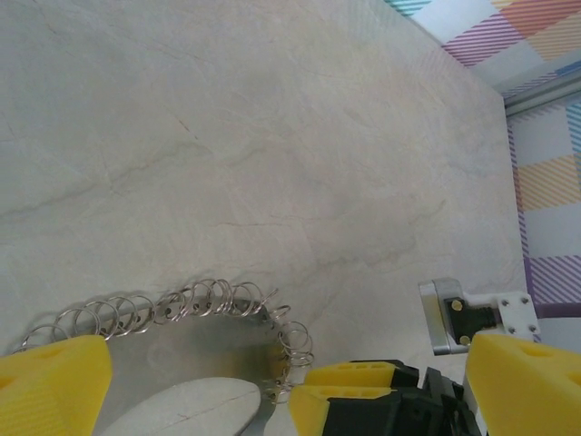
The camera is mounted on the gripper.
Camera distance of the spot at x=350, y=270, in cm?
33.1 centimetres
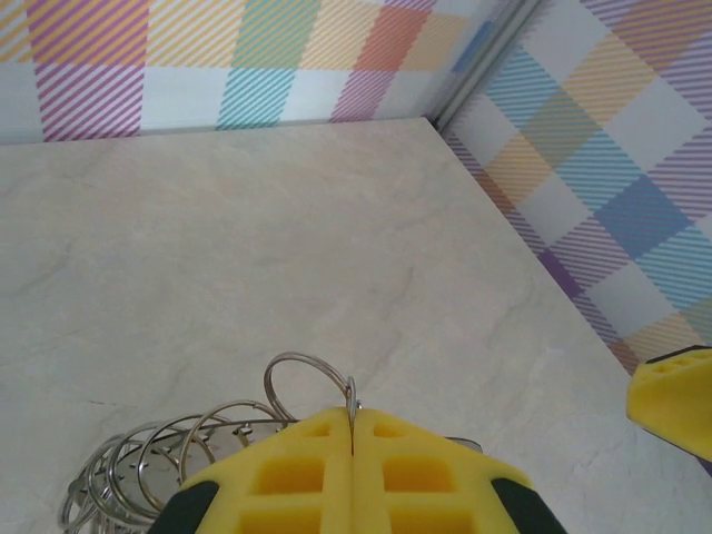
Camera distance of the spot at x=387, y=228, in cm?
54.7 centimetres
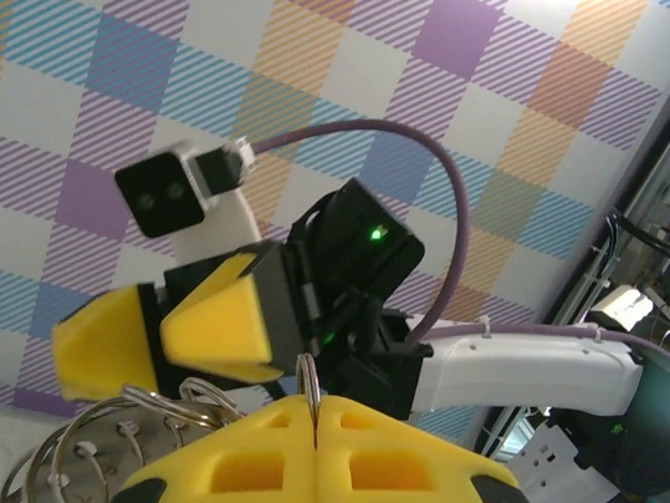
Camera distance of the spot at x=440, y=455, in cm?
7.0 centimetres
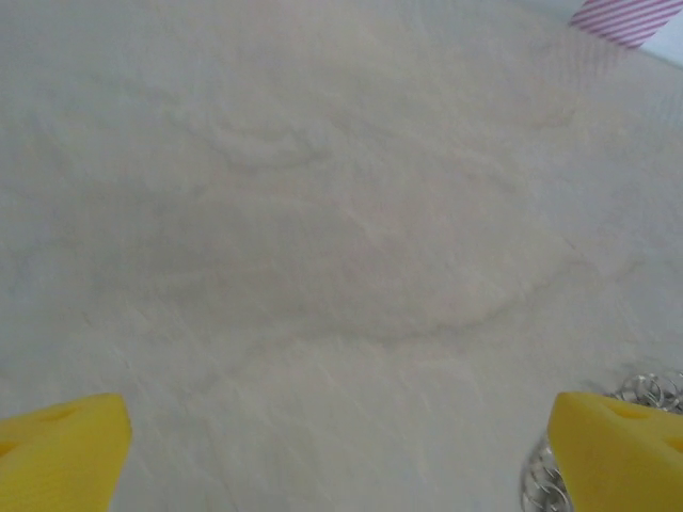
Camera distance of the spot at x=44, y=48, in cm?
24.1 centimetres
